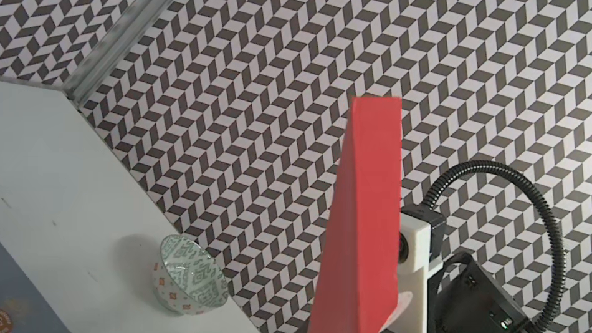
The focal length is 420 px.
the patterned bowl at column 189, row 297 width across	10 cm
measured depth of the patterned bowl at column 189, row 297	54 cm
